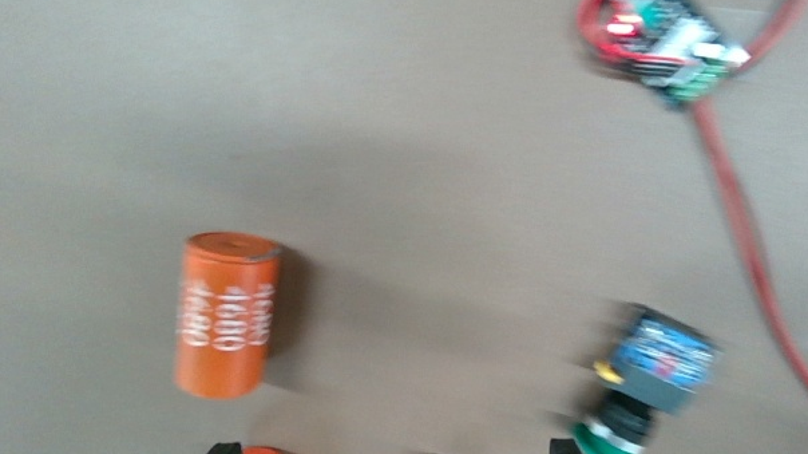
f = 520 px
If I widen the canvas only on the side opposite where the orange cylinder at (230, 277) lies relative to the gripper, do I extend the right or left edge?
Right
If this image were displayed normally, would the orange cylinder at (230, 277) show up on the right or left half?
Left
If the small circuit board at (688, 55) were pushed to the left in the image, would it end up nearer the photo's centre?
Yes
